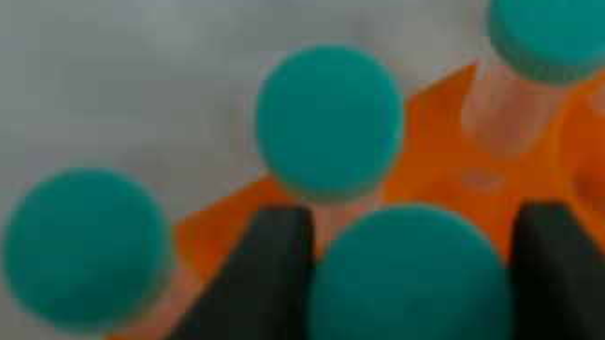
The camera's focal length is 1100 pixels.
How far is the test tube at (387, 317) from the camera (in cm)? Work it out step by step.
Actual size ≈ 2.0 cm
Endpoints: (307, 317), (513, 317)
Size in the image = 513 - 307 = 206 px
Distance = focal length × actual size / size in the image = 1100 × 2.0 / 206 = 10.7 cm
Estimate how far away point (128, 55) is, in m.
0.257
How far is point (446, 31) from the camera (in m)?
0.262
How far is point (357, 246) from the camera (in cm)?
11.2
